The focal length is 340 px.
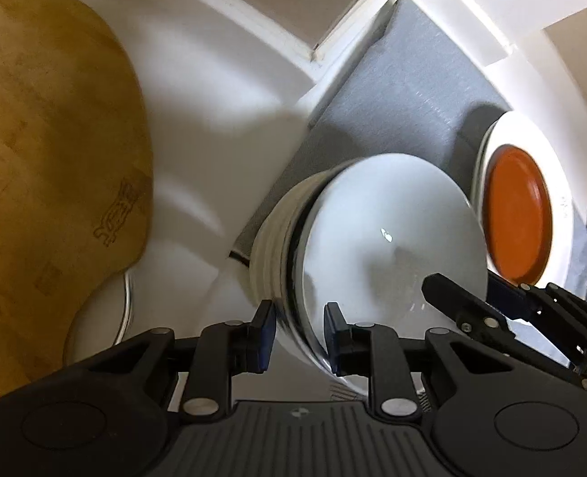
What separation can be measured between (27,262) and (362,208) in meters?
0.20

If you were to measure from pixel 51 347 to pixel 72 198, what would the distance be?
3.69 inches

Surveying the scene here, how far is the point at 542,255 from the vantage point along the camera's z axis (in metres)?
0.31

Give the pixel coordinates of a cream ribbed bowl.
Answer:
(271,240)

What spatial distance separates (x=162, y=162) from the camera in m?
0.20

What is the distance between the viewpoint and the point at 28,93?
0.500 ft

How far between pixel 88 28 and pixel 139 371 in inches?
8.95

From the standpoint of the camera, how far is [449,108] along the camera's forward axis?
275mm

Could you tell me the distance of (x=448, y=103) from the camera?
27.4 centimetres

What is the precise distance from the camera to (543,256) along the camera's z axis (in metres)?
0.31

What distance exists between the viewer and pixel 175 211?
0.20m

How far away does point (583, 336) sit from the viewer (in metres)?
0.13

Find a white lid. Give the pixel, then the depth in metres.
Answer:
(97, 321), 0.180 metres

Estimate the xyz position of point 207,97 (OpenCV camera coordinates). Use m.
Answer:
(-0.058, -0.094, 0.206)

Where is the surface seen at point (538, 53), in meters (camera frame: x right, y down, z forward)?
(0.361, -0.273, 0.342)

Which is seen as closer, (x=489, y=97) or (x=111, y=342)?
(x=111, y=342)

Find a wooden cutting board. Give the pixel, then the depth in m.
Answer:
[30, 181], 0.157 m

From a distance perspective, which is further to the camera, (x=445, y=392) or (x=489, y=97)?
(x=489, y=97)

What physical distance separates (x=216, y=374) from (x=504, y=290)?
16.8cm

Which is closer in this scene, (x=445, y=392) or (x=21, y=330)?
(x=445, y=392)
